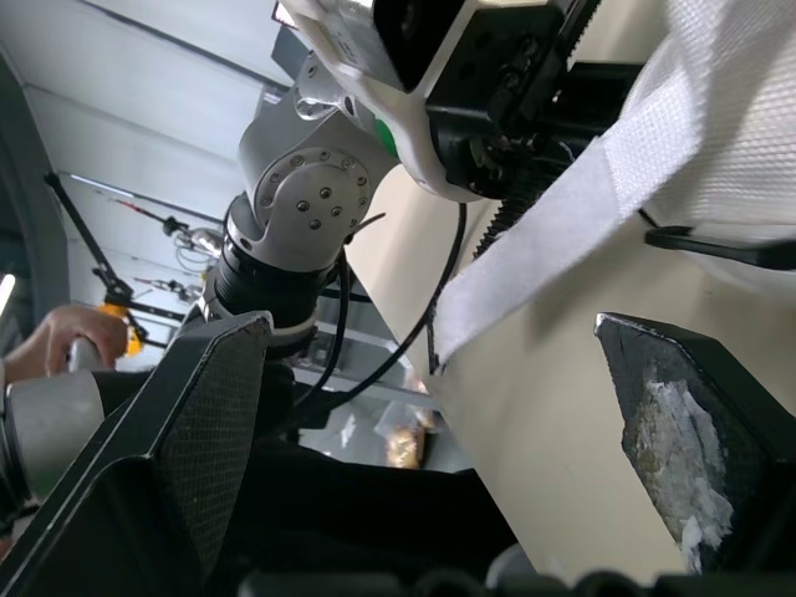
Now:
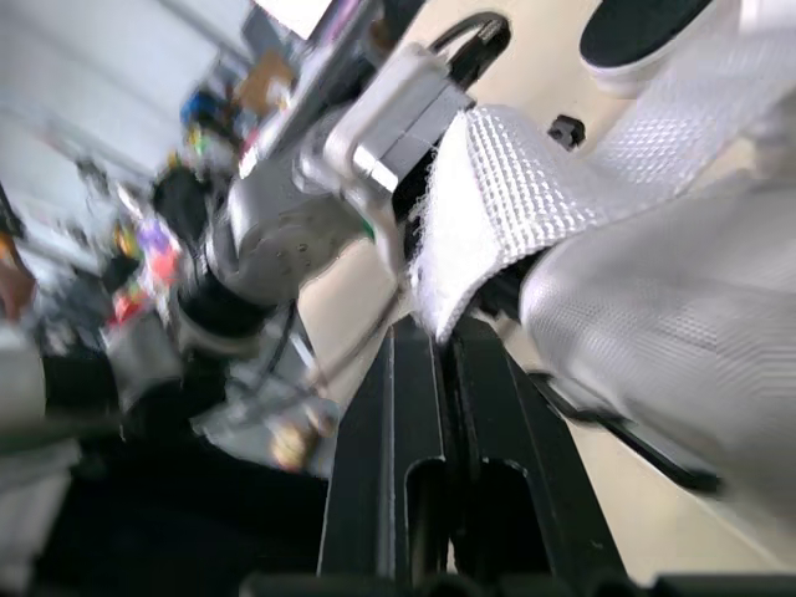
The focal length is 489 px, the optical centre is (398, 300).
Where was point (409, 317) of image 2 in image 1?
on the gripper
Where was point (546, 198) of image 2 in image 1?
moved
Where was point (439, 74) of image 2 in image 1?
out of view
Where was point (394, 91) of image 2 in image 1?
out of view
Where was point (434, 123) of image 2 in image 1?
out of view
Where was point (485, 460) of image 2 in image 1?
on the gripper
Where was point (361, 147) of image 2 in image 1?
out of view
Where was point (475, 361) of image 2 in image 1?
on the gripper
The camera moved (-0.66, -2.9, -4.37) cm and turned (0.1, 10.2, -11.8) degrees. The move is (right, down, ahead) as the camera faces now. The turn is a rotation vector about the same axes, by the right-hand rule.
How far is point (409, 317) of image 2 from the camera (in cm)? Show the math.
In image 1: it moves with the camera, so can't triangulate
Depth ≈ 8.3 cm
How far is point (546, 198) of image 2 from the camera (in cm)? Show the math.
In image 1: it moved, so can't triangulate
Depth ≈ 7.3 cm
